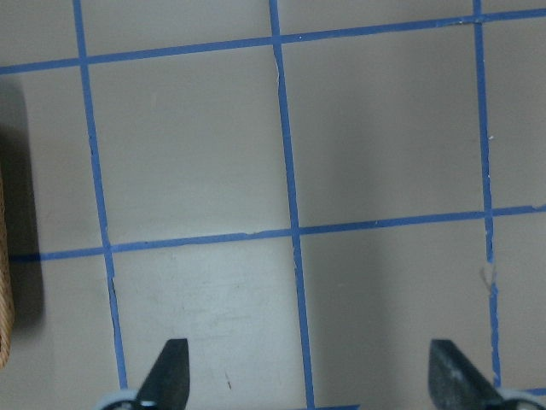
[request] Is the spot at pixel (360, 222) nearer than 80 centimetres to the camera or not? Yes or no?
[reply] Yes
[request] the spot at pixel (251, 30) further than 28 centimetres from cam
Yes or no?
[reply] Yes
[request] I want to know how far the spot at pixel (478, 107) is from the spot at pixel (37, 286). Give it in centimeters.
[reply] About 58.8 centimetres, straight-line.
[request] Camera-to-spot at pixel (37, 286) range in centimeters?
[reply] The camera is 50.9 centimetres from the spot at pixel (37, 286).
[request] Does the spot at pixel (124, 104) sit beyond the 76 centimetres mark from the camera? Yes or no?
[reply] No
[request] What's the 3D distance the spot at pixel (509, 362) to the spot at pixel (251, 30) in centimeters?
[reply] Somewhere around 52.1 centimetres.
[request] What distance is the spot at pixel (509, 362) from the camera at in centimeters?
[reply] Around 50.5 centimetres.
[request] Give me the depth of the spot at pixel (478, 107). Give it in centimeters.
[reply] About 47.0 centimetres.
